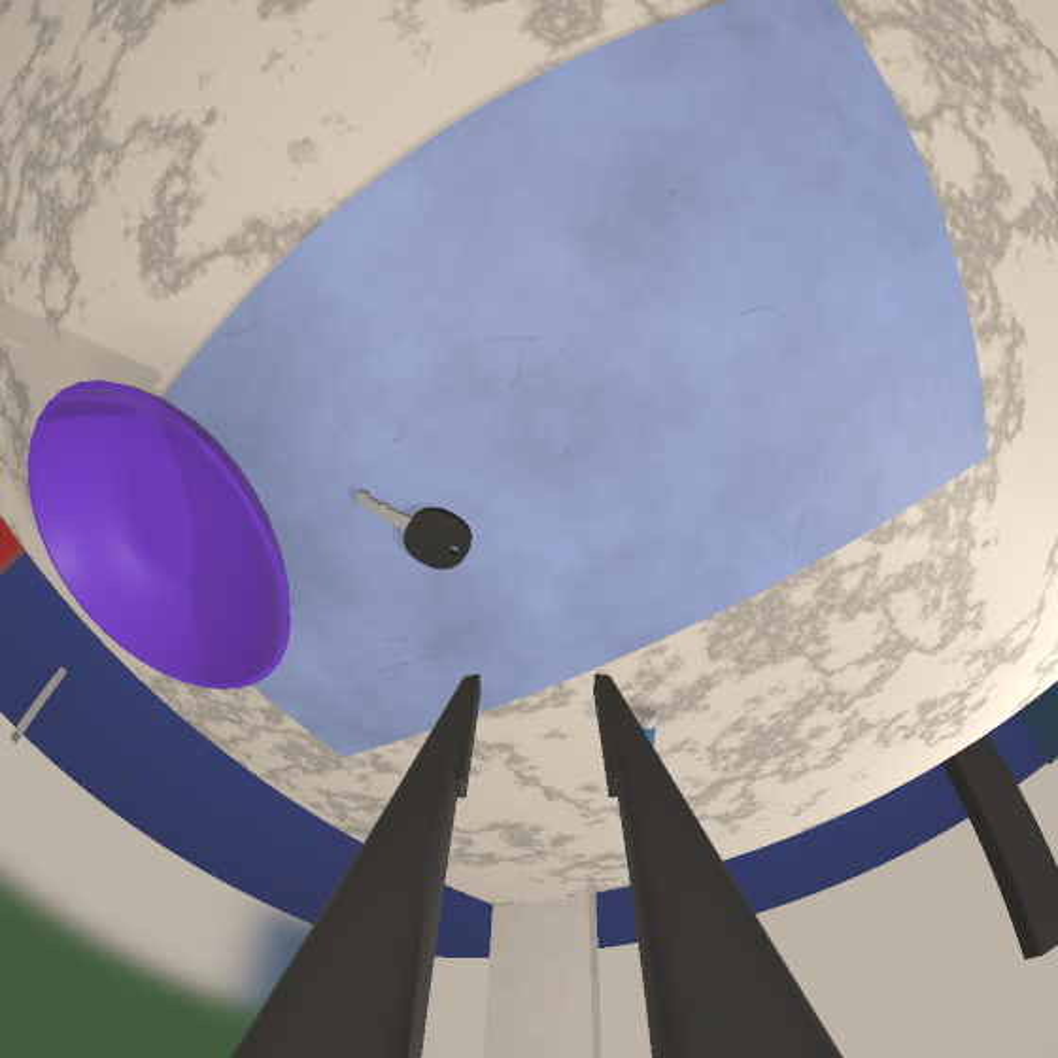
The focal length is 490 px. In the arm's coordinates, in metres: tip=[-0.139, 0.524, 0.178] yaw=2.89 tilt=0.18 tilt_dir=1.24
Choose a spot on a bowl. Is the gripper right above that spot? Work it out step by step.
Bowl: pixel (159, 535)
Spot straight below the gripper: (539, 488)
Error right in the image ~ -0.183 m
Error up in the image ~ -0.018 m
Image right, in the arm's axes = (cos(yaw), sin(yaw)) = (cos(2.89), sin(2.89)) = (-0.969, 0.249)
Image up, in the arm's axes = (-sin(yaw), cos(yaw)) = (-0.249, -0.969)
Move = error right * image right + error up * image up = -0.183 * (-0.969, 0.249) + (-0.018) * (-0.249, -0.969) = (0.182, -0.028) m
Target = tip + move = (-0.139, 0.524) + (0.182, -0.028) = (0.043, 0.496) m
Length of the move = sqrt(0.182**2 + (-0.028)**2) = 0.184 m
Lined up (within 0.02 m)? 0.184 >= 0.02, so no
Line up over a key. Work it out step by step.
Key: pixel (426, 531)
Spot straight below the gripper: (539, 488)
Error right in the image ~ -0.044 m
Error up in the image ~ -0.017 m
Image right, in the arm's axes = (cos(yaw), sin(yaw)) = (cos(2.89), sin(2.89)) = (-0.969, 0.249)
Image up, in the arm's axes = (-sin(yaw), cos(yaw)) = (-0.249, -0.969)
Move = error right * image right + error up * image up = -0.044 * (-0.969, 0.249) + (-0.017) * (-0.249, -0.969) = (0.047, 0.006) m
Target = tip + move = (-0.139, 0.524) + (0.047, 0.006) = (-0.092, 0.530) m
Length of the move = sqrt(0.047**2 + 0.006**2) = 0.047 m
Lined up before moving (within 0.02 m)? 0.047 >= 0.02, so no
